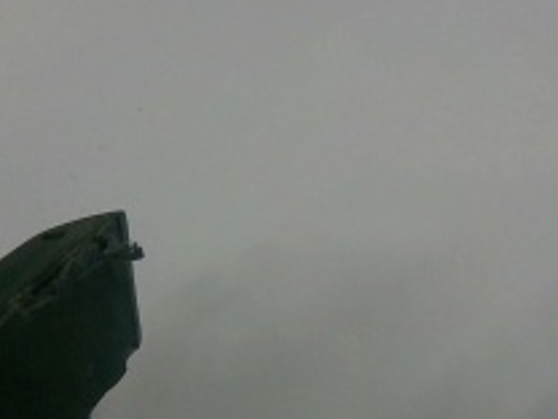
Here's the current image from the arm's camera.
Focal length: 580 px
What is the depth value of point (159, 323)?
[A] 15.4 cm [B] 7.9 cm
A
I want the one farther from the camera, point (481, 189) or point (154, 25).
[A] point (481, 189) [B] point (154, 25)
B
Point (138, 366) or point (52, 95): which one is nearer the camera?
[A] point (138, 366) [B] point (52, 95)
A
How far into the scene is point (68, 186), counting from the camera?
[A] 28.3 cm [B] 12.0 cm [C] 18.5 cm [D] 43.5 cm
C
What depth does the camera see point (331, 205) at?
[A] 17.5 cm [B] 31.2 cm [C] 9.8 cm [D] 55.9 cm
A
